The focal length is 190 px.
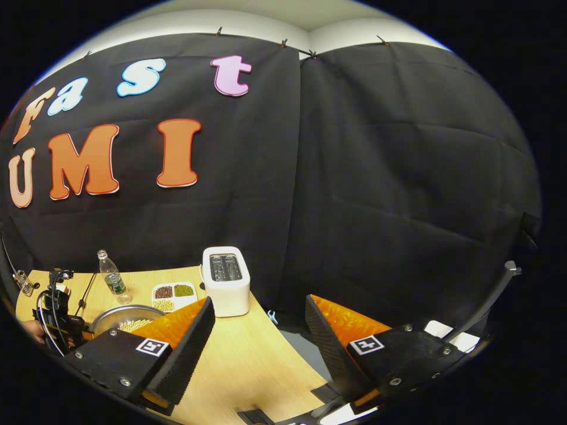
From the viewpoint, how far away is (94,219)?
0.501 meters

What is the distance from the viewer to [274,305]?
1136 millimetres

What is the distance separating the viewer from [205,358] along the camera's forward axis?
1.080 feet

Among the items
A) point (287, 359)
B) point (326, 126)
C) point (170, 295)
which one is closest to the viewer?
point (287, 359)

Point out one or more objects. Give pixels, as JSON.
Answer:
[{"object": "toaster", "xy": [226, 280]}, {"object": "pot", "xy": [123, 317]}]

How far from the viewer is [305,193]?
96.4cm

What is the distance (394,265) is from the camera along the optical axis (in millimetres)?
620

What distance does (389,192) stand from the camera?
2.131ft

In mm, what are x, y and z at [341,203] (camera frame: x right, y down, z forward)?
(247, -45, 800)

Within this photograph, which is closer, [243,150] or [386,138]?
[386,138]

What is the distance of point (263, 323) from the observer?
1.660 ft

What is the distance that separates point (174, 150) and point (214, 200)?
0.300m

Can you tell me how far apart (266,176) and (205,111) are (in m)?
0.431

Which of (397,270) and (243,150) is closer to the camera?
(397,270)

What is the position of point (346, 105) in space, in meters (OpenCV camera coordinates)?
(0.309, -0.560, 0.745)

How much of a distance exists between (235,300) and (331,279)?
0.512 meters

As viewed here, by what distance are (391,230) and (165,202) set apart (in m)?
0.880

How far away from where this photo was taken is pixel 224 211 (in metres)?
0.840
